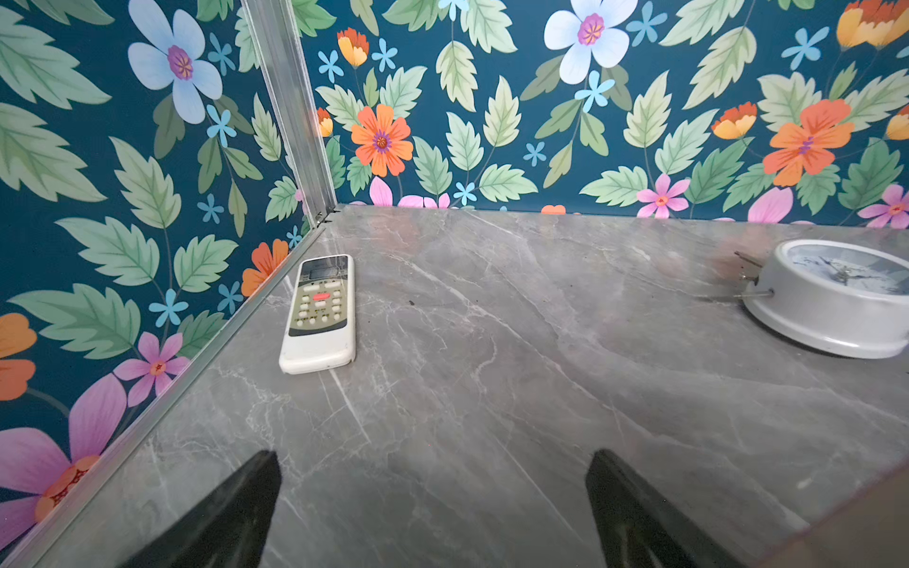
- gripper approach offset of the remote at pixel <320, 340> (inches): 5
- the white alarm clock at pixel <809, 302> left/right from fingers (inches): right: 10
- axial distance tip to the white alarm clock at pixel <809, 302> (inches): 5
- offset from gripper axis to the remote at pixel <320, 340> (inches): left: 3, then down: 2
